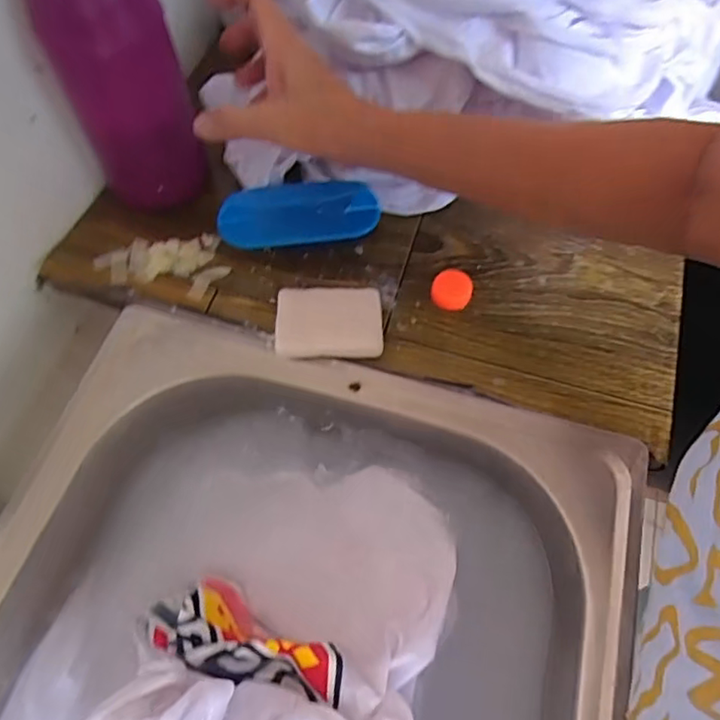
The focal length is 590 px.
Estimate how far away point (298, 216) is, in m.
0.464
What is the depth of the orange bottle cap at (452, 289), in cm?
46.9
